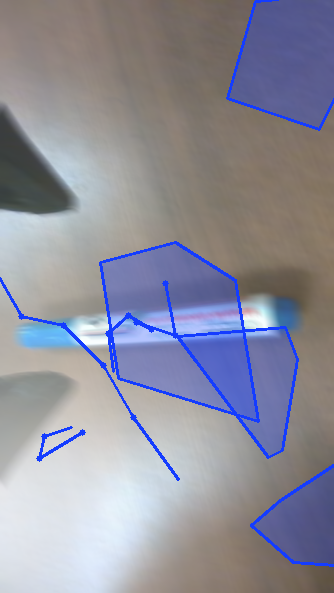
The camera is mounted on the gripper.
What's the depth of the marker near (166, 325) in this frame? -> 0.126 m
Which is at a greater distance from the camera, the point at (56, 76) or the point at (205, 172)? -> The point at (56, 76)
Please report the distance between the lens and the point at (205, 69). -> 0.131 m
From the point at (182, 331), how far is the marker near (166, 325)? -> 0.007 m
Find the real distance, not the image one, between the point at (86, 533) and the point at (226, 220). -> 0.184 m
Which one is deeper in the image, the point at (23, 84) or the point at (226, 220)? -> The point at (23, 84)
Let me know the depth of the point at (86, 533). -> 0.167 m
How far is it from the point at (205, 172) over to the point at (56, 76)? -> 0.106 m
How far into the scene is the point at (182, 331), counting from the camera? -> 0.124 m
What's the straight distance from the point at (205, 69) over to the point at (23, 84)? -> 0.110 m
